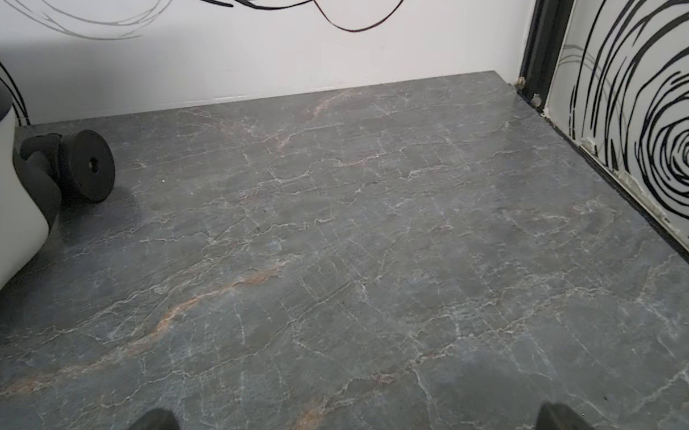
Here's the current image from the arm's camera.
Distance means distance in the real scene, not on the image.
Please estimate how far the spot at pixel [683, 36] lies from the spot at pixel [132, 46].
52.6 cm
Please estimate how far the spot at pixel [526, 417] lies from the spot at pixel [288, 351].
13.0 cm
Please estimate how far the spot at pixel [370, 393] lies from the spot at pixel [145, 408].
12.0 cm
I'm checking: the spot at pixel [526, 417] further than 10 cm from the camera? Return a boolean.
true
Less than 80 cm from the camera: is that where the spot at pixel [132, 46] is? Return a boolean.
true
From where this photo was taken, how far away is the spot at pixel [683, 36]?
29.0 cm
